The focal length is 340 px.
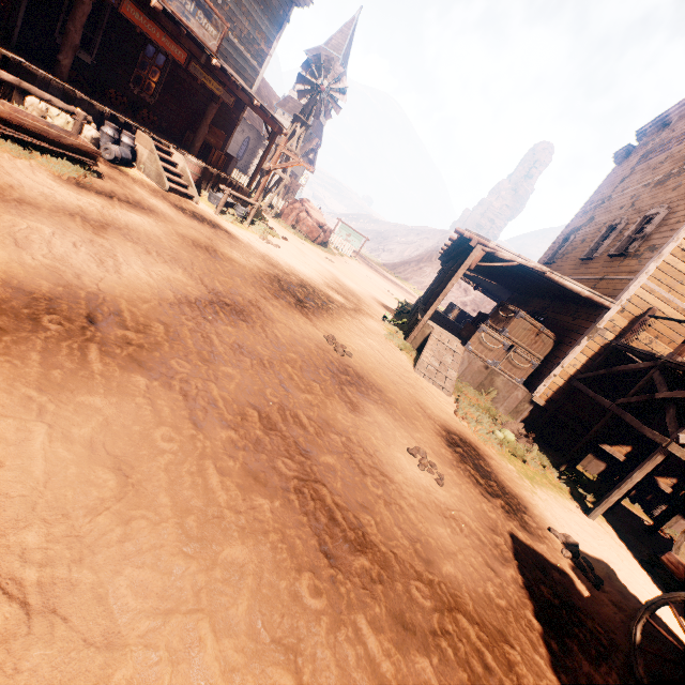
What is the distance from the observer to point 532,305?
14.7 m

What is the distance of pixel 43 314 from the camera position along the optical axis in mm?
2779

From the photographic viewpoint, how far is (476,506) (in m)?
4.29

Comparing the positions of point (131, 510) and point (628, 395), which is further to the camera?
point (628, 395)

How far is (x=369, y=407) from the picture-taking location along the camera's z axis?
5.02 metres

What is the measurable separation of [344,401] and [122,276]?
3.13m

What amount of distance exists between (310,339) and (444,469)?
9.73 ft

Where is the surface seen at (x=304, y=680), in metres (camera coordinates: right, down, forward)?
(-0.19, 1.66, 1.68)

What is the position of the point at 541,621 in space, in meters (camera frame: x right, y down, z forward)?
(1.81, 2.55, 3.13)

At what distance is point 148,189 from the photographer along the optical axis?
8430 millimetres

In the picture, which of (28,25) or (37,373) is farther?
(28,25)

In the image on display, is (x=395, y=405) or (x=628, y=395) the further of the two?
(x=628, y=395)

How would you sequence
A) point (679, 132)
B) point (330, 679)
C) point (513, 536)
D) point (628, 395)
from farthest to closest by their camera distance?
point (679, 132) > point (628, 395) > point (513, 536) > point (330, 679)

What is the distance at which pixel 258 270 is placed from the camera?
26.3 ft

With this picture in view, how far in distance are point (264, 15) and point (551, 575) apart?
57.9 feet

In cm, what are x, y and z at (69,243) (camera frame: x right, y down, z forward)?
(-316, -114, 396)

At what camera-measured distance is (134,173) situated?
9102 millimetres

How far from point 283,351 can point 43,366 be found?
9.29 ft

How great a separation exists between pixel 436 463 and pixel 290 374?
2317 mm

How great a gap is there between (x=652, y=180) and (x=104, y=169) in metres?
16.8

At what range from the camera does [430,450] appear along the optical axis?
4.92 meters

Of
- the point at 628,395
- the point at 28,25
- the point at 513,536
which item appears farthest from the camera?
the point at 28,25

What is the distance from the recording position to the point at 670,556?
3520 mm
